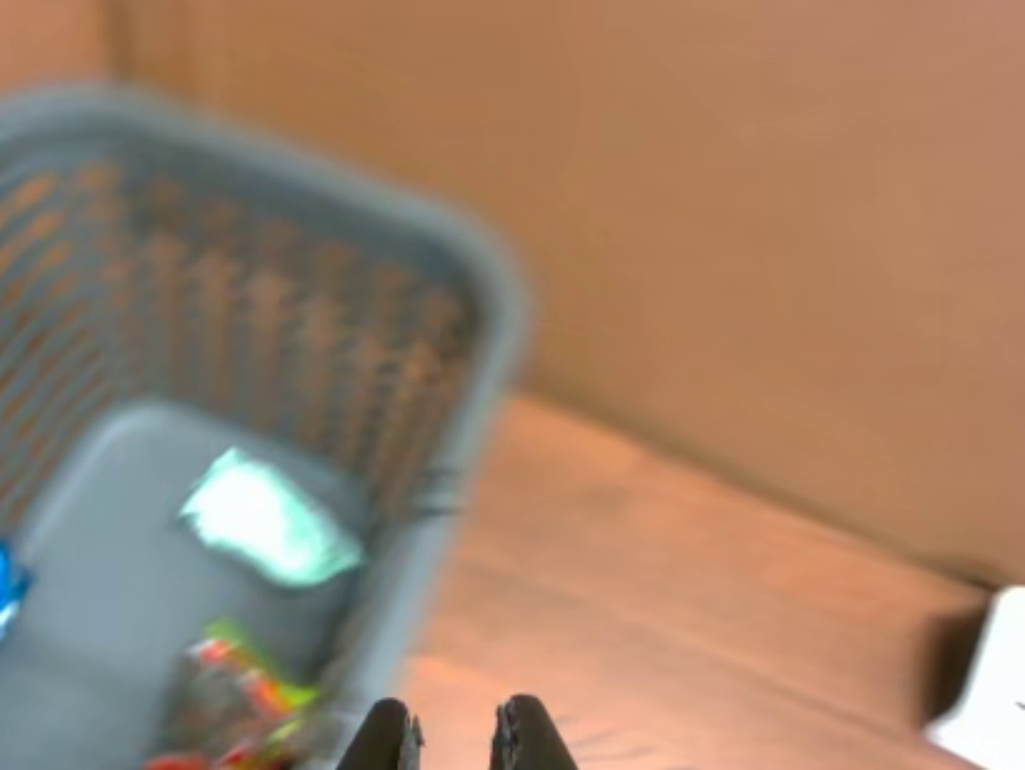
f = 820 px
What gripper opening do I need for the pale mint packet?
60 mm.

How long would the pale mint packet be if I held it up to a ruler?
115 mm.

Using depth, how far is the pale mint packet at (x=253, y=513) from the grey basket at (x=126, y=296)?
165 mm.

